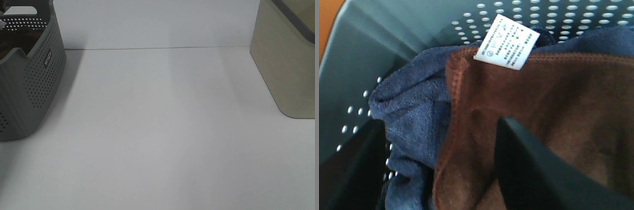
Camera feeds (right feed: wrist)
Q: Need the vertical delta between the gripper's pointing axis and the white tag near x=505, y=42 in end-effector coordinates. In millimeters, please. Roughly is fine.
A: 19 mm up
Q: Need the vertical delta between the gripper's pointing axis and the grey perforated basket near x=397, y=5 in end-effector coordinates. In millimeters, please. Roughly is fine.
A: 41 mm up
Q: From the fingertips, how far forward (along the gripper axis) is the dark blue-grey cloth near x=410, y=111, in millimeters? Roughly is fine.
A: 64 mm
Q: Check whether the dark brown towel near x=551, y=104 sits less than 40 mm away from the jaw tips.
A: no
